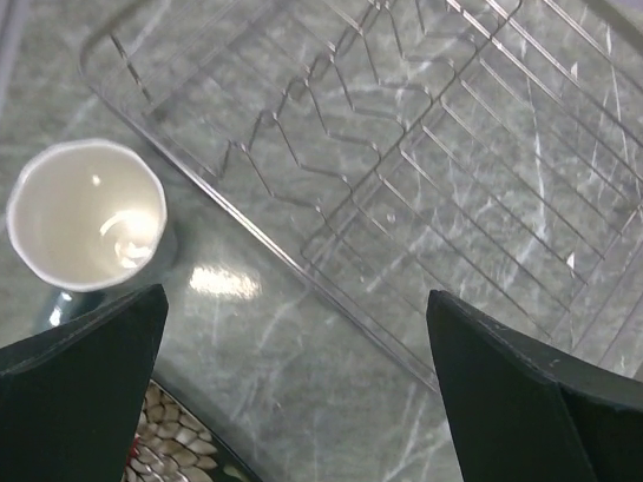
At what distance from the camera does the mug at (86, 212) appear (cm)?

roughly 30.3cm

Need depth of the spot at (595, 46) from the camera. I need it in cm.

roughly 47.4cm

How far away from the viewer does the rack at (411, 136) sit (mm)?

roughly 420mm

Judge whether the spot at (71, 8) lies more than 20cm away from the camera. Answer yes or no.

yes

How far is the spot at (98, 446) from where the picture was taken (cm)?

roughly 10.4cm

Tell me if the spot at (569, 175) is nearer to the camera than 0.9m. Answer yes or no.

yes

